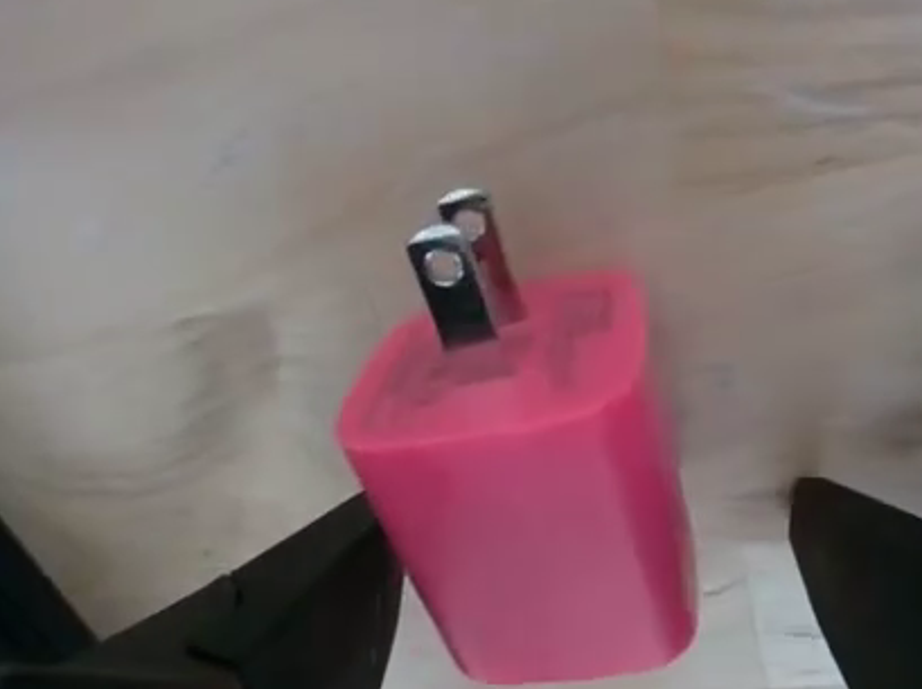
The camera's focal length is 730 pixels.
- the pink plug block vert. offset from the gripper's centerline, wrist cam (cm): up: 2.3
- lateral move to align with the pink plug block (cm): left: 1.2
